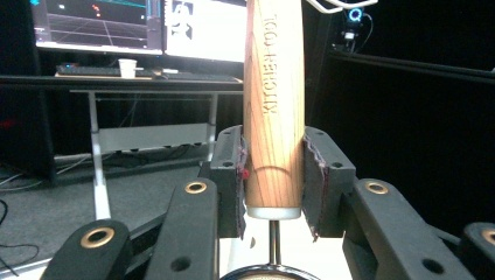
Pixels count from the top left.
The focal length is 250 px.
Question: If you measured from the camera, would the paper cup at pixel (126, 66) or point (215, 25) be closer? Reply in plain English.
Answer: Of the paper cup at pixel (126, 66) and point (215, 25), nearest the camera position is the paper cup at pixel (126, 66).

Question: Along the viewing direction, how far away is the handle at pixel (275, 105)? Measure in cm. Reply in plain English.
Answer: The depth of the handle at pixel (275, 105) is 9.6 cm.

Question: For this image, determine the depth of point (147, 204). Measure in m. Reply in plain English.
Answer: The range from the camera to point (147, 204) is 1.469 m.

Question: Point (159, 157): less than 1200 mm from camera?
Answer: No.

